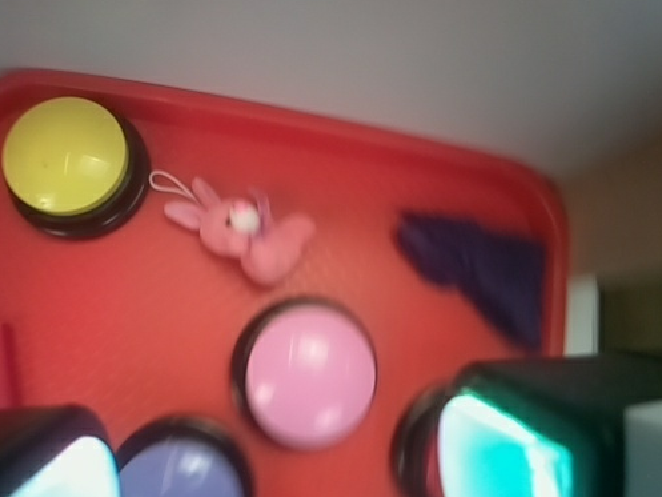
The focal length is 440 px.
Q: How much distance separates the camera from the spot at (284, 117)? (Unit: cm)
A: The spot at (284, 117) sits about 27.6 centimeters away.
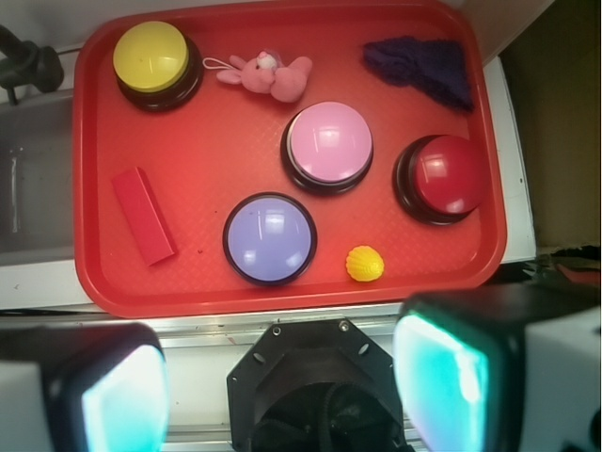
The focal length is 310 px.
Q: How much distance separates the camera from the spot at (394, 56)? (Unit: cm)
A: The spot at (394, 56) sits about 30.0 centimeters away.
